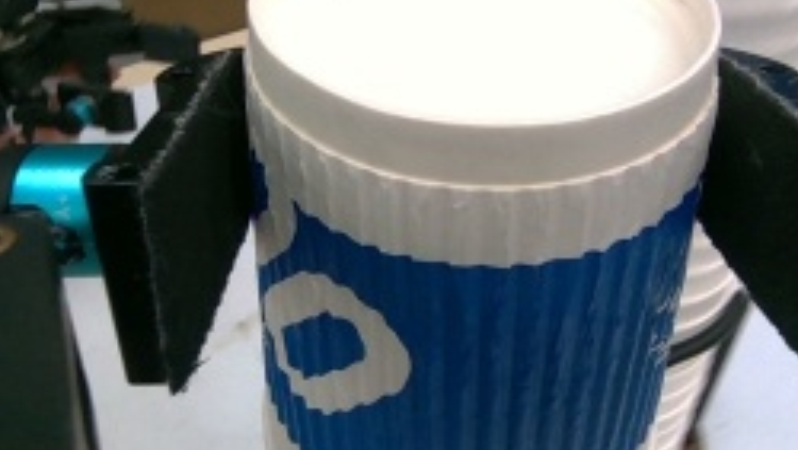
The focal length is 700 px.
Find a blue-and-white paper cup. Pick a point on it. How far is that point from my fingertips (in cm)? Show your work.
Where the fingertips would meet: pixel (469, 186), depth: about 11.2 cm
Blue-and-white paper cup: pixel (486, 36), depth: about 8.5 cm
Forward = object depth - fingertip depth = 8.5 - 11.2 = -2.7 cm
Right of the fingertips: about 0.0 cm
Down from the fingertips: about -2.0 cm
Distance = sqrt(forward^2 + right^2 + down^2) = sqrt((-2.7)^2 + 0.0^2 + (-2.0)^2) = 3.4 cm
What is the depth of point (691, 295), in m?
0.236
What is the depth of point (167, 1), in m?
1.990
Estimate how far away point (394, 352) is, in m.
0.083
